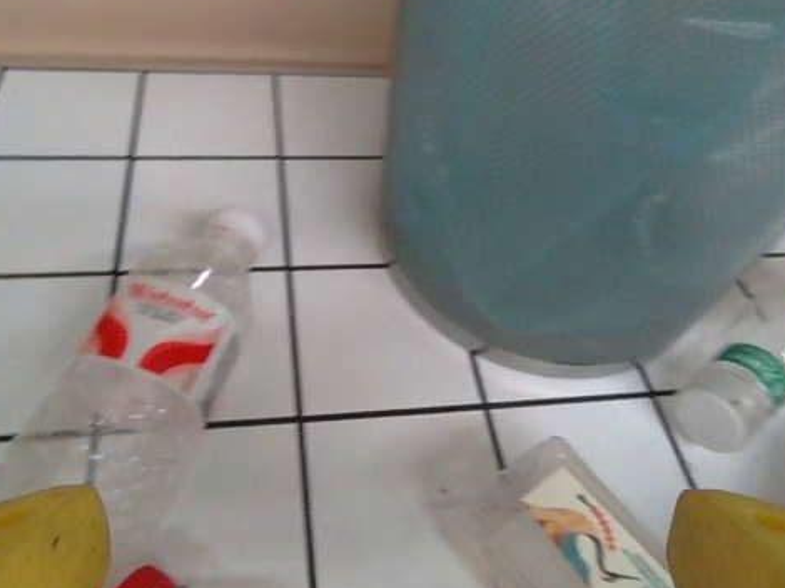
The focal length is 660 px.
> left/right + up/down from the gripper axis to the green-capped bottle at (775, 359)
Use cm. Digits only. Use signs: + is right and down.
[20.3, 11.6]
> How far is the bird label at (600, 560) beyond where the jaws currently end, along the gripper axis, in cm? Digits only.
10.9
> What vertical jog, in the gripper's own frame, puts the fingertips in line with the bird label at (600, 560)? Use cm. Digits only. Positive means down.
13.6
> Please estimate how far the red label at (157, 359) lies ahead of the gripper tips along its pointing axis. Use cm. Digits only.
16.5
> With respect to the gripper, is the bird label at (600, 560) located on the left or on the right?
right
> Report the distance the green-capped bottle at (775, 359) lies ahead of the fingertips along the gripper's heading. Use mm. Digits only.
219
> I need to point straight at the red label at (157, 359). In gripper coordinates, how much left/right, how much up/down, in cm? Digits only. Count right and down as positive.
[-9.6, 8.2]
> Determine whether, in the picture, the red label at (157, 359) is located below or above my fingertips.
above
